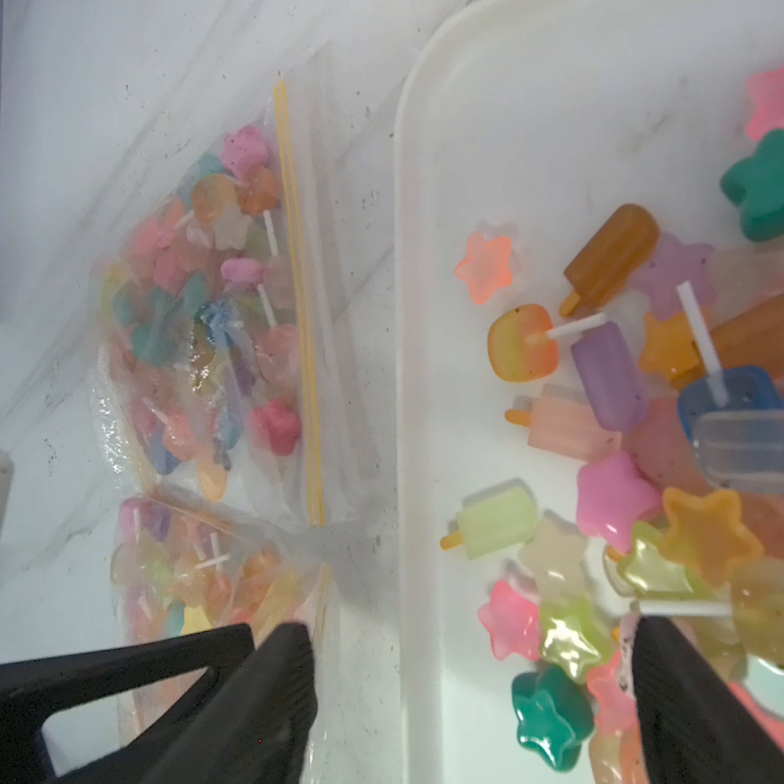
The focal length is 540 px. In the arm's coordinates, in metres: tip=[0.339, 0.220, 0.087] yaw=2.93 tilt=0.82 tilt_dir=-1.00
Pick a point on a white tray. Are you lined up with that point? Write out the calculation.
White tray: at (411, 292)
Where the gripper would land if lowered straight down: (607, 559)
Gap right in the picture ~ -0.069 m
Gap up in the picture ~ 0.074 m
Picture right, in the arm's axes = (cos(yaw), sin(yaw)) = (cos(2.93), sin(2.93)) = (-0.978, 0.210)
Picture up, in the arm's axes = (-sin(yaw), cos(yaw)) = (-0.210, -0.978)
Move = gap right * picture right + gap up * picture up = -0.069 * (-0.978, 0.210) + 0.074 * (-0.210, -0.978) = (0.052, -0.087) m
New position = tip + move = (0.339, 0.220) + (0.052, -0.087) = (0.391, 0.133) m
Distance to move = sqrt(0.052**2 + (-0.087)**2) = 0.101 m
Lined up (within 0.02 m)? 0.101 >= 0.02, so no
